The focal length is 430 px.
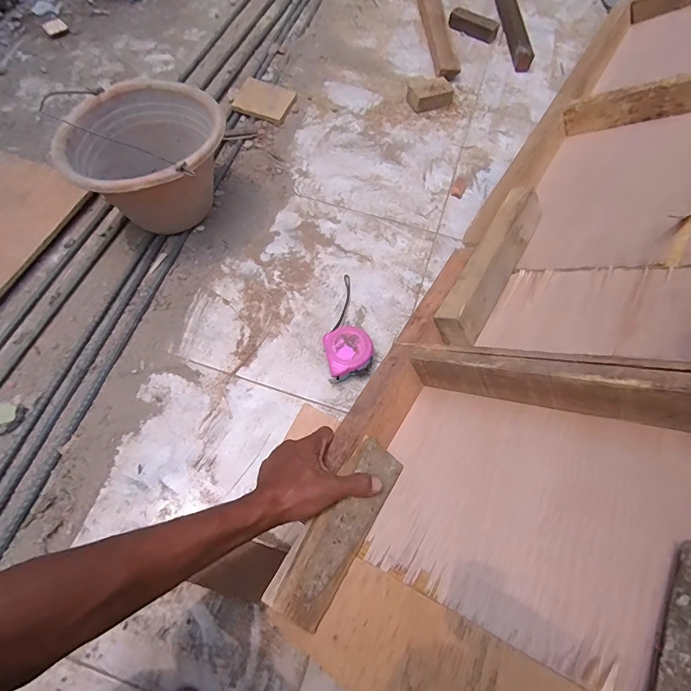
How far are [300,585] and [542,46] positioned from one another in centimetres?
138.0

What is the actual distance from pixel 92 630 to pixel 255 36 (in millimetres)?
1286

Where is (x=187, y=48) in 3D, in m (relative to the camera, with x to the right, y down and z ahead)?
(-0.400, -0.751, 1.093)

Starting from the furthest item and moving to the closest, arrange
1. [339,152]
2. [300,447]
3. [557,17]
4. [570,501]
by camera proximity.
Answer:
[557,17]
[339,152]
[300,447]
[570,501]

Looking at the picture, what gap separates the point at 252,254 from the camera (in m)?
0.806

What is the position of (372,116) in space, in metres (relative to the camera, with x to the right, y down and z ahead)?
(0.061, -0.527, 0.993)

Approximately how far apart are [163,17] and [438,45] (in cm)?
72.9

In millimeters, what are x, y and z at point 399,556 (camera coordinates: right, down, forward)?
(52, 205, 420)

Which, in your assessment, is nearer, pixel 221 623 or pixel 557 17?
pixel 221 623

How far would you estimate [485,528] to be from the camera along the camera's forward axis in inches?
15.83

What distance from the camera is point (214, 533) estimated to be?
1.197ft

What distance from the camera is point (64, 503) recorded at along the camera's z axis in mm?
600

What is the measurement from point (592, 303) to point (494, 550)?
1.077 ft

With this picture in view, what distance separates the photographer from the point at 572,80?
91.7 centimetres

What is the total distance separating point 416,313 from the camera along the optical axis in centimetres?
58.8

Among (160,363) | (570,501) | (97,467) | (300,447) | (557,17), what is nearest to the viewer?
(570,501)

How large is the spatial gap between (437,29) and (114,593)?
4.379ft

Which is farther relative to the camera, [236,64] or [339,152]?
[236,64]

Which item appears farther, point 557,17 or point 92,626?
point 557,17

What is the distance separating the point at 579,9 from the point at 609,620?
1.581m

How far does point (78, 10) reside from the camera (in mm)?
1156

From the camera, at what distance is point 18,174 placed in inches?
33.42

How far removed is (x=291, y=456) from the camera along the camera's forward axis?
1.503 ft
